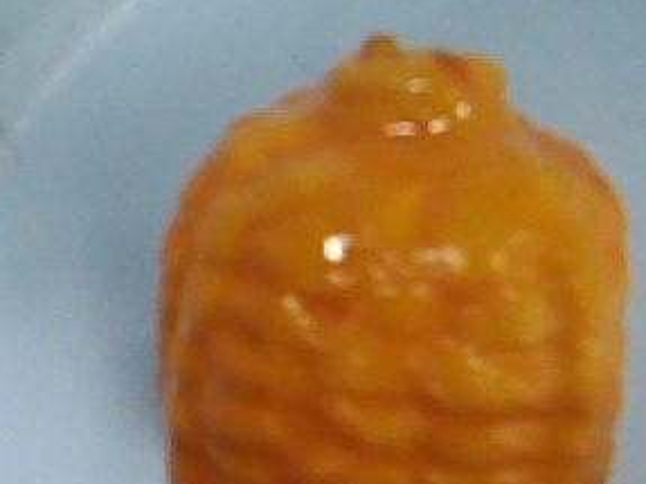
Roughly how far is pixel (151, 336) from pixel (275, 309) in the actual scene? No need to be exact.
approximately 6 centimetres

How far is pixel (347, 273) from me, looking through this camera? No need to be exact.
approximately 10 centimetres

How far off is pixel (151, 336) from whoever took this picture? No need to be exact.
approximately 15 centimetres

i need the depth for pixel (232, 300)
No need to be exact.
approximately 10 centimetres

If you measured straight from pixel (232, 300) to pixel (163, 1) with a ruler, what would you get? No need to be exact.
approximately 6 centimetres

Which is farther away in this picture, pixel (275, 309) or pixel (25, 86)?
pixel (25, 86)

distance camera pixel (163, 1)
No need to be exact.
approximately 15 centimetres

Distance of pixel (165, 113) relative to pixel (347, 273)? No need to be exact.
approximately 6 centimetres

